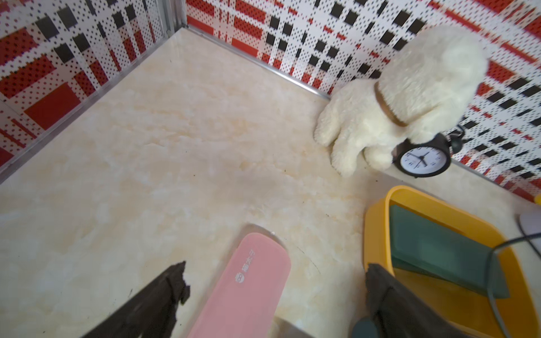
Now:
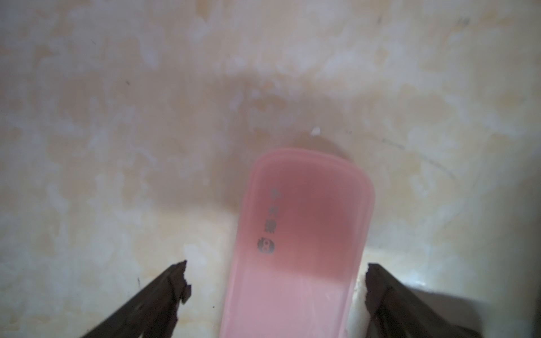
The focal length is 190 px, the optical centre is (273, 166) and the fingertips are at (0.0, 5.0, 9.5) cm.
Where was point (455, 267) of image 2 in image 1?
[317, 320]
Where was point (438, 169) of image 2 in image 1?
[315, 267]
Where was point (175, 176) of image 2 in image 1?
[196, 229]
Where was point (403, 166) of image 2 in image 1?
[303, 261]
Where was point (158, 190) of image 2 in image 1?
[181, 233]
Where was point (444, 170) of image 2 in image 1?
[317, 269]
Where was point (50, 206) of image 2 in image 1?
[92, 216]
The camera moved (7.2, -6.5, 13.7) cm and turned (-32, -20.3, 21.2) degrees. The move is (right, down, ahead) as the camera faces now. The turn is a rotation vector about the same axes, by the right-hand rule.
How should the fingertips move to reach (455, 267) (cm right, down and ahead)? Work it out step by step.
In image 1: (317, 320)
Lens distortion: small, but non-square pixels can throw off triangulation
Depth by eye ≈ 11.7 cm
Right of the camera ≈ 11.2 cm
Down from the camera ≈ 5.8 cm
From the fingertips = (right, down, depth) − fingertips = (11.2, 5.8, 11.7) − (0.0, 5.0, 9.5) = (11.2, 0.8, 2.2) cm
Would the fingertips close on that exact spot? no
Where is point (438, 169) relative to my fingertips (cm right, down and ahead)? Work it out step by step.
In image 1: (315, 267)
Lens distortion: small, but non-square pixels can throw off triangulation
Depth by eye ≈ 11.4 cm
Right of the camera = (x − centre x) × depth ÷ focal length = (438 − 273) × 11.4 ÷ 190 = 9.9 cm
Down from the camera = (y − centre y) × depth ÷ focal length = (169 − 166) × 11.4 ÷ 190 = 0.2 cm
From the fingertips = (right, down, depth) − fingertips = (9.9, 0.2, 11.4) − (0.0, 5.0, 9.5) = (9.9, -4.8, 1.9) cm
Would the fingertips close on that exact spot? no
